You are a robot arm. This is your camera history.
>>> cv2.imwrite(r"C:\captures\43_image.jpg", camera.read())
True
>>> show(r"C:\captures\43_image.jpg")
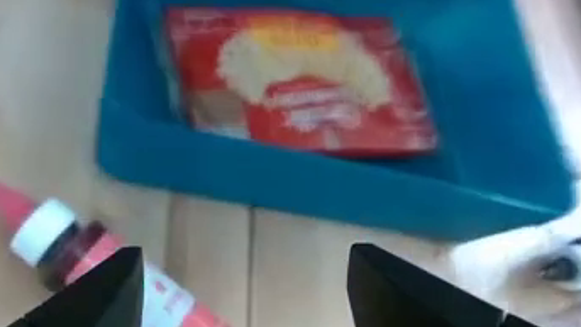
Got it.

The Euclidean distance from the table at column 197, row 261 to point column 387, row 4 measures 24.0 centimetres.
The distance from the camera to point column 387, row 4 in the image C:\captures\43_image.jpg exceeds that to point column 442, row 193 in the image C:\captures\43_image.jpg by 13.1 centimetres.
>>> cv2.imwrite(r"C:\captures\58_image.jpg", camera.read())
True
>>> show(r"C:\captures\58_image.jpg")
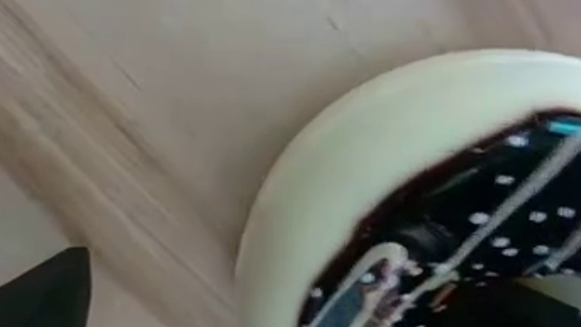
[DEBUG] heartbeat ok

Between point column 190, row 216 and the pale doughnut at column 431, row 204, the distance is 4.7 centimetres.
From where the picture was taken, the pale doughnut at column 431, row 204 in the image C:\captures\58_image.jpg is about 7.7 centimetres away.
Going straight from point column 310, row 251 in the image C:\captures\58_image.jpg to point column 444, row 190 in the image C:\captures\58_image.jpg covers 2.0 centimetres.
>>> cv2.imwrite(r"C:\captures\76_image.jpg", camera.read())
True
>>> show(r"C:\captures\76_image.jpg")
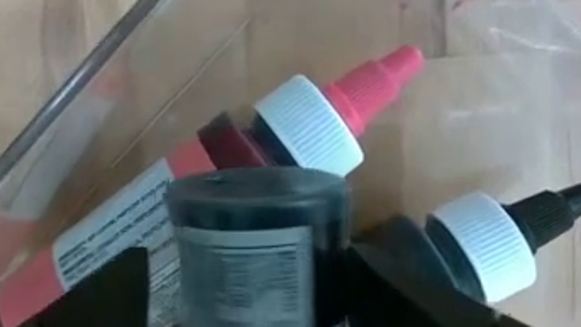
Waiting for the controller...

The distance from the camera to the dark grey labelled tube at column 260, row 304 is 8.7 centimetres.
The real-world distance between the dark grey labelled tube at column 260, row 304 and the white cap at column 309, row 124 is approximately 5.4 centimetres.
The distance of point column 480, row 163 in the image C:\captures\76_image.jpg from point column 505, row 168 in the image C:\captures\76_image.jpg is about 0.8 centimetres.
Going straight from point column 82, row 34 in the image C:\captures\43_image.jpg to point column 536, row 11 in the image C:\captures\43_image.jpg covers 42.1 centimetres.
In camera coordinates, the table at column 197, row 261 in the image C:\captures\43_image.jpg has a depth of 26.3 centimetres.
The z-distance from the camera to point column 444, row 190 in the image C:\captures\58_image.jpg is 7.7 centimetres.
